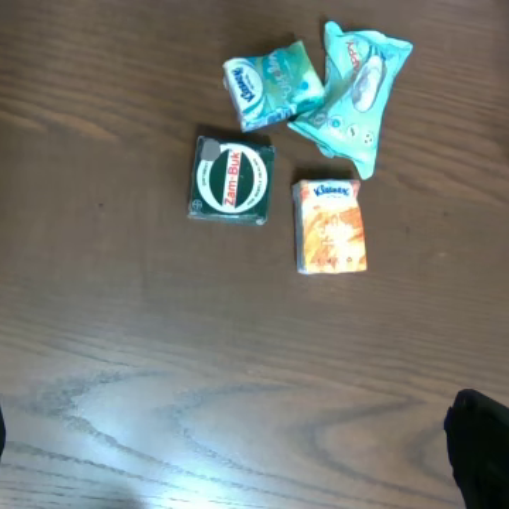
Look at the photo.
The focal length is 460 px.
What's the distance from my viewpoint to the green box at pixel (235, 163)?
Somewhere near 36.2cm.
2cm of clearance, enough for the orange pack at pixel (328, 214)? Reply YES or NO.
NO.
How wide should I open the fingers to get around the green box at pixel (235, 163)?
Close to 6.0cm.
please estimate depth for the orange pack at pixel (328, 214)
It's 35.7cm away.
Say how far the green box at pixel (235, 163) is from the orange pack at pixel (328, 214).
About 8.3cm apart.
